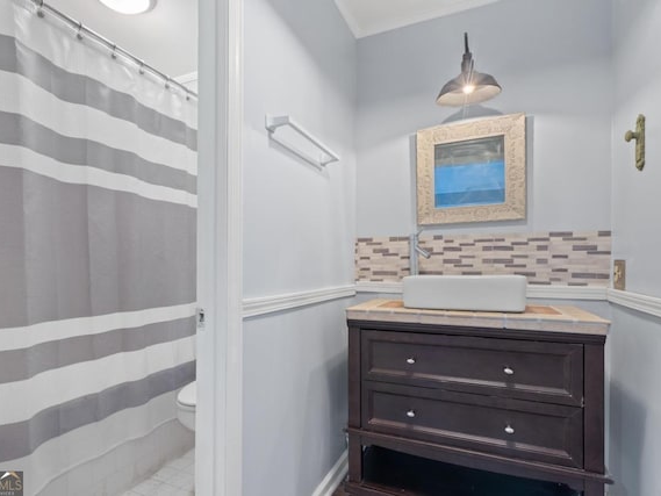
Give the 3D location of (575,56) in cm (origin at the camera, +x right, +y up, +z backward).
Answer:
(115, 90, -167)

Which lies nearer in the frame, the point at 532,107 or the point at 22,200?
the point at 22,200

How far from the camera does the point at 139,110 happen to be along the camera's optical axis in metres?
1.77

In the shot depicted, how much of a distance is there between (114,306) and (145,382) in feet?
1.48

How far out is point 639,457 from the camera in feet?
4.34

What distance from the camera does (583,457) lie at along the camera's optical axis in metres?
1.17

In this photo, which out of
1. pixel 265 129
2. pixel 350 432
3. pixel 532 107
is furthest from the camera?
pixel 532 107

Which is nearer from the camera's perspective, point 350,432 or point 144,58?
point 350,432

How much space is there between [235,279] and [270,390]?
0.46 meters

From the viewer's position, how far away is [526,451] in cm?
123

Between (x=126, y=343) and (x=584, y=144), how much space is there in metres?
2.40

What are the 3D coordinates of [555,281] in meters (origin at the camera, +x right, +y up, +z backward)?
(1.07, -0.16, -1.68)

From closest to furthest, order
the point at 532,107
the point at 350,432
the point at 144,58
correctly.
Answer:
the point at 350,432
the point at 532,107
the point at 144,58

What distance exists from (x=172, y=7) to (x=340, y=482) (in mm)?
2464

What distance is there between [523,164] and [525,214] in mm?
245

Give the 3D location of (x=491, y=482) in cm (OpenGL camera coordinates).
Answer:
(70, -101, -152)

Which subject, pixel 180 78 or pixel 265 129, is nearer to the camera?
pixel 265 129

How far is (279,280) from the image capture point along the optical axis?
1.28 metres

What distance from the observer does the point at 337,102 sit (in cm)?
183

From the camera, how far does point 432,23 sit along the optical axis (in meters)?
1.92

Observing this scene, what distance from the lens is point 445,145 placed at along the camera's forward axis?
6.07ft

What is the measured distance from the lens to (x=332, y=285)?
1.74 m

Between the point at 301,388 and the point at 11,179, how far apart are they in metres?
1.36
